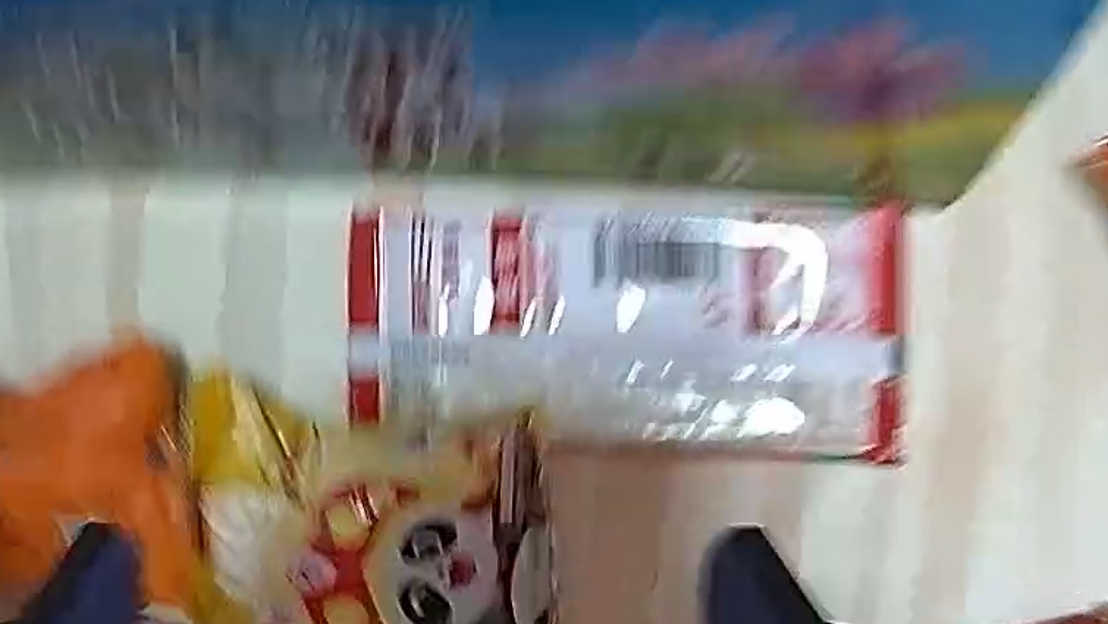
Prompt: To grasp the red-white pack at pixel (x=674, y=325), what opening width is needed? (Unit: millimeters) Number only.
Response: 61

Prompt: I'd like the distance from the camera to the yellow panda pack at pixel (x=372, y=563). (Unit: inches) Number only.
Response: 8.2

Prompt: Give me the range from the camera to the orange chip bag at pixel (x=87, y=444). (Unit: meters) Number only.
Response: 0.239

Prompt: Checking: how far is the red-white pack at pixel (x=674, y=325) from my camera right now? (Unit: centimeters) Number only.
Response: 21.5

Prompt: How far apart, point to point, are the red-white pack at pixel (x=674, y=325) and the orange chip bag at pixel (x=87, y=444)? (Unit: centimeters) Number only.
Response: 16.3

